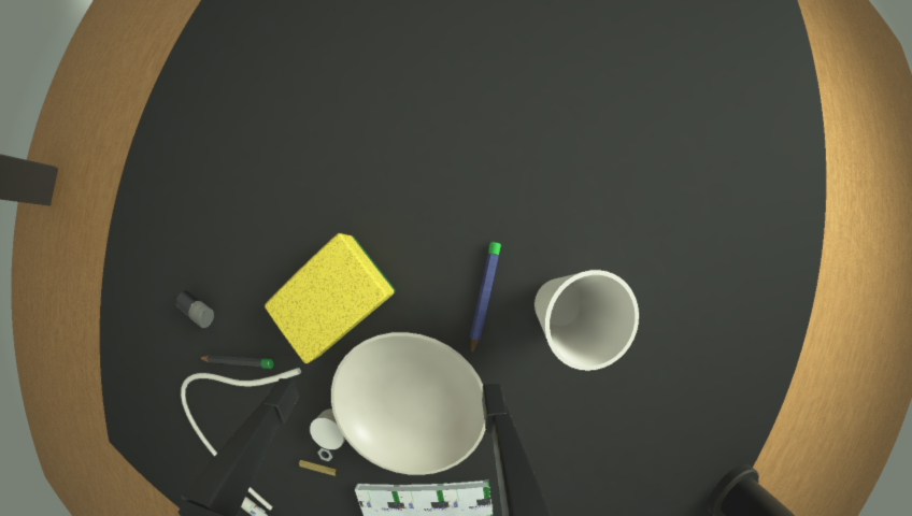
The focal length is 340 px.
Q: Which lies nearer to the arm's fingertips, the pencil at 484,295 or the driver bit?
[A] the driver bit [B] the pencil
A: [B] the pencil
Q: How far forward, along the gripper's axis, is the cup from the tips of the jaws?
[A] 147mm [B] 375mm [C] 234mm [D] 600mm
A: [A] 147mm
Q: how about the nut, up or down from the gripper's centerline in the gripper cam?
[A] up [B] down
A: [B] down
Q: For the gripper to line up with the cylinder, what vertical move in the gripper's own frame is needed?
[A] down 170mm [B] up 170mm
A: [A] down 170mm
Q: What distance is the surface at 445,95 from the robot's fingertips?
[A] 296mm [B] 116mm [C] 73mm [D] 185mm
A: [A] 296mm
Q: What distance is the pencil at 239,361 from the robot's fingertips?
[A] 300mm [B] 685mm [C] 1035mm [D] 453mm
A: [A] 300mm
